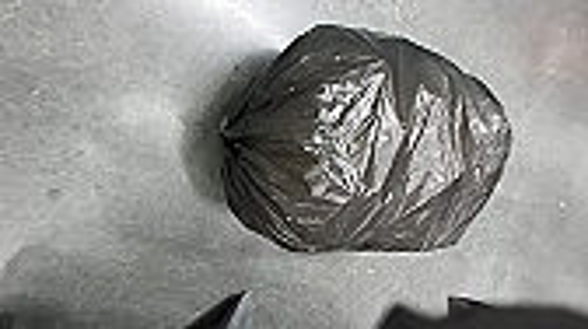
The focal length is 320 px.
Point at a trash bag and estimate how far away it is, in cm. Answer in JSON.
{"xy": [369, 145], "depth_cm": 30.7}
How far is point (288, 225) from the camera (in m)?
0.314
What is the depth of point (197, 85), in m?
0.427
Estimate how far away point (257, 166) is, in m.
0.314
